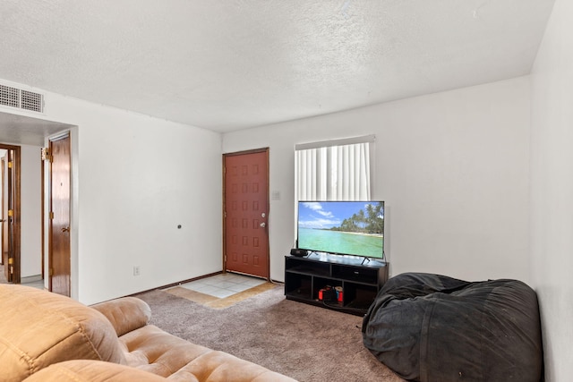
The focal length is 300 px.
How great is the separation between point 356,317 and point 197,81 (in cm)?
294

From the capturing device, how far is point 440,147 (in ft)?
10.9

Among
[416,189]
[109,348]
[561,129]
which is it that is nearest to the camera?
[109,348]

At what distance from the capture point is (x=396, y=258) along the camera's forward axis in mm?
3566

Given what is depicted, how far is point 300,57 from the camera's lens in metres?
2.48

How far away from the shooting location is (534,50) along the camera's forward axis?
7.78ft

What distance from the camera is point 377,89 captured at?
3242 millimetres

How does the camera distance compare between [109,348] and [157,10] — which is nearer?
[109,348]

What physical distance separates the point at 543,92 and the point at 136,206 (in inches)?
174

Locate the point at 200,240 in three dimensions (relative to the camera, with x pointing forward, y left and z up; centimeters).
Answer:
(494, 140, -80)

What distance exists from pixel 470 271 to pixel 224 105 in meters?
3.30

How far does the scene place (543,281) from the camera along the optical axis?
2076mm

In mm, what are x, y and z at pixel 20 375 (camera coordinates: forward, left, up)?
(738, 647, -448)

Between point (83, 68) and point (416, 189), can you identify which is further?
point (416, 189)

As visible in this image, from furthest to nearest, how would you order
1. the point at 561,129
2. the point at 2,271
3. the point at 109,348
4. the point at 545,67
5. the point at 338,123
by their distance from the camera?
the point at 2,271, the point at 338,123, the point at 545,67, the point at 561,129, the point at 109,348

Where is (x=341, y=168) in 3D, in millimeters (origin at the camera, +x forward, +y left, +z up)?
(4027, -730, 297)

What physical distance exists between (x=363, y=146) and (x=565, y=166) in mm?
2416

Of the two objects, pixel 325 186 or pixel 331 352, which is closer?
pixel 331 352

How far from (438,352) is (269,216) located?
3.10 m

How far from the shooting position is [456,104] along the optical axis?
3217 millimetres

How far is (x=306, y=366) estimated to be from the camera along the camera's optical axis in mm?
2299

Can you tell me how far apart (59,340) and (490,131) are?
11.8 feet

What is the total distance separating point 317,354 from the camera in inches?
97.3
